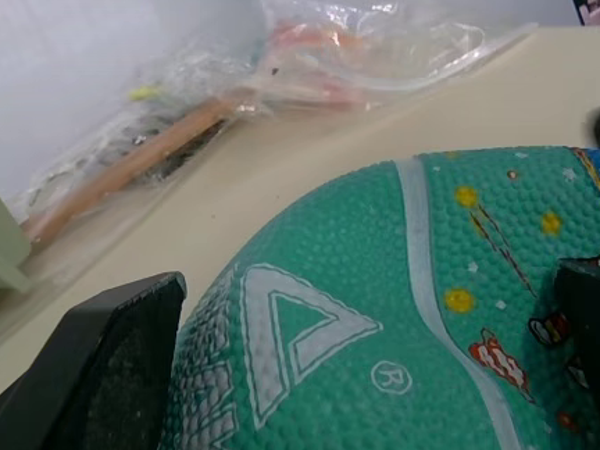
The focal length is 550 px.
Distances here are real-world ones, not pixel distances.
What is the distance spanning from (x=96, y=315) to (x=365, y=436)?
3.9 cm

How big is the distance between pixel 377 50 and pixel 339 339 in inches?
19.82

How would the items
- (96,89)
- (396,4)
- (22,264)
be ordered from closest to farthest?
(22,264), (396,4), (96,89)

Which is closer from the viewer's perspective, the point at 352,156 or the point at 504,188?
the point at 504,188

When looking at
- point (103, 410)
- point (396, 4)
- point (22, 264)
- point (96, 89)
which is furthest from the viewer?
point (96, 89)

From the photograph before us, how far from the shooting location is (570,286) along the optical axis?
0.311 ft

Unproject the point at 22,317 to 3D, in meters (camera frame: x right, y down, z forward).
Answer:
(-0.185, 0.062, 0.366)

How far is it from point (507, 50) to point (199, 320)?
1.680 ft

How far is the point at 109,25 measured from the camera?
2.426ft

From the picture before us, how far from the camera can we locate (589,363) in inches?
3.48

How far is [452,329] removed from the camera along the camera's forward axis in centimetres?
9.4

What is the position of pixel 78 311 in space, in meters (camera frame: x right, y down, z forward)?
(-0.030, 0.012, 0.075)

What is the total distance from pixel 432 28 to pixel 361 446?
563mm

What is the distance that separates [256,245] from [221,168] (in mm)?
369

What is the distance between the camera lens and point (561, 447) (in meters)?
0.08

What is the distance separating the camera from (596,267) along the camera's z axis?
3.69 inches

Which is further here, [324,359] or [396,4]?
[396,4]

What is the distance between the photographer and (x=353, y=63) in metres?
0.53

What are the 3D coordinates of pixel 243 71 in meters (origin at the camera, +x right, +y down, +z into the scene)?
(-0.056, -0.153, 0.550)

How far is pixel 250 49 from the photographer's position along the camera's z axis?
0.61 metres

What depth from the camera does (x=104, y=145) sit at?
1.776 ft

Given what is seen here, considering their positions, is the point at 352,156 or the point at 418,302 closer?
the point at 418,302
